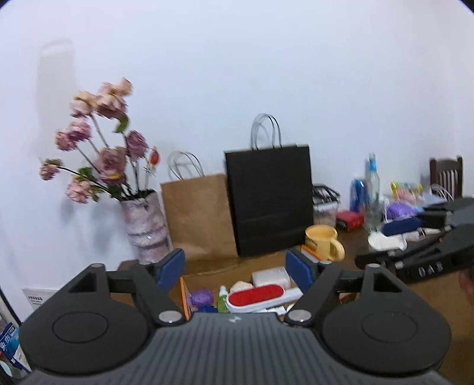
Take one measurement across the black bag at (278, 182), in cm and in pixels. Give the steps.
True size: about 25.7 cm
Endpoints: (228, 187), (311, 180)
Apparent size = sqrt((311 - 228)^2 + (187 - 180)^2) = 83 px
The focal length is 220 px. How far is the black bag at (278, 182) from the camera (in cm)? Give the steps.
Depth = focal length * true size / apparent size = 220 * 25.7 / 83 = 68.1 cm
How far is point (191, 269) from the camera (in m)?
0.647
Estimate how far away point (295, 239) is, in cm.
69.0
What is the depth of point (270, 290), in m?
0.444
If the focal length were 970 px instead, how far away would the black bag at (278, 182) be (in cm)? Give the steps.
Depth = focal length * true size / apparent size = 970 * 25.7 / 83 = 300.3 cm
